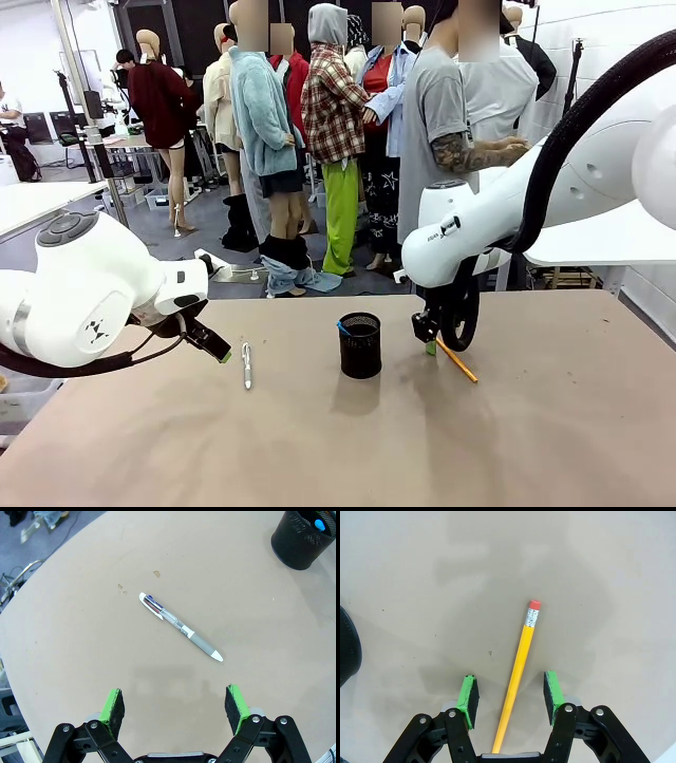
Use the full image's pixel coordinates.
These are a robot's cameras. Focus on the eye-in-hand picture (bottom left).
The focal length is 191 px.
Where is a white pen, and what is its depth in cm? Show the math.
Position in the image: (181, 627)
Endpoints: (140, 594), (221, 661)
Span in the image = sqrt((221 - 140)^2 + (661 - 594)^2) = 105 px
Actual span: about 14.1 cm
Depth = focal length * actual span / span in the image = 191 * 14.1 / 105 = 25.6 cm
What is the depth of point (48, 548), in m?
1.380
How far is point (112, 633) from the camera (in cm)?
26.4
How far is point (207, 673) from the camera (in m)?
0.239
